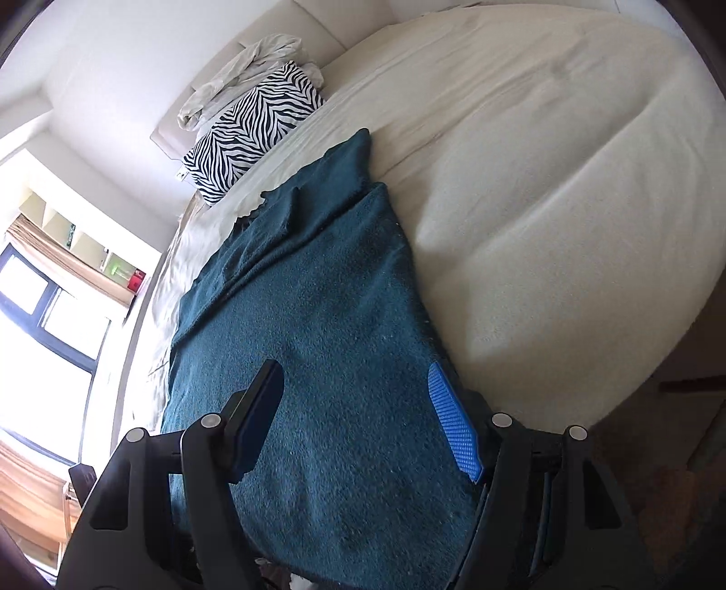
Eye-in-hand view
closer one (the spot at pixel (124, 370), the crumpled white cloth @ (245, 76))	crumpled white cloth @ (245, 76)
point-to-point distance the spot at pixel (300, 340)–the garment @ (317, 317) (centimetres)	2.5
the spot at pixel (532, 230) camera distance (centimetres)	15.5
